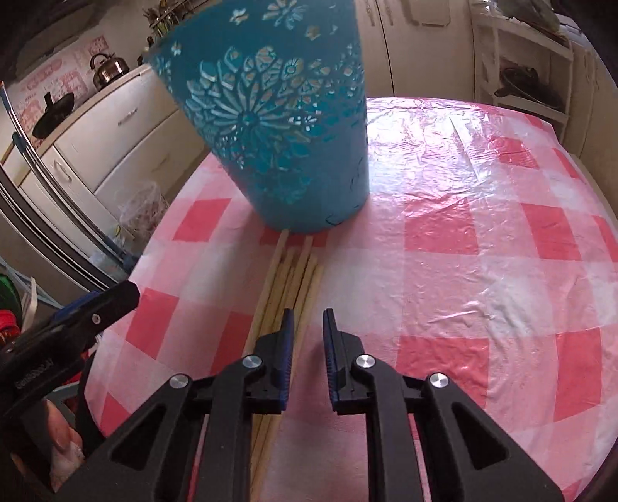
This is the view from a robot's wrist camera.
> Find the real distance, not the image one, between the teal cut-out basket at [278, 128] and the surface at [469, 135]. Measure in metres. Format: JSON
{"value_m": 0.231}
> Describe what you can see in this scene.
A blue container with a raised or cut-out flower pattern stands on a table covered with a shiny red and white checked cloth. Several thin, light-coloured sticks lie on the cloth, with the dark jaws of a gripper in front. Pale cupboards, drawers and a metal kettle are visible in the background.
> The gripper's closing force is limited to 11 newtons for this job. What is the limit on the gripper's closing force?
11 newtons
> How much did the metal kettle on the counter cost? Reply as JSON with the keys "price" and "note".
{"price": null, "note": "The price can't be told from the photo."}
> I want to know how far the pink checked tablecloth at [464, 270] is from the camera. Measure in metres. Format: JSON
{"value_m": 0.127}
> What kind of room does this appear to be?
A kitchen
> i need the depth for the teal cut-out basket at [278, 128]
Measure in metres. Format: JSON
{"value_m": 0.100}
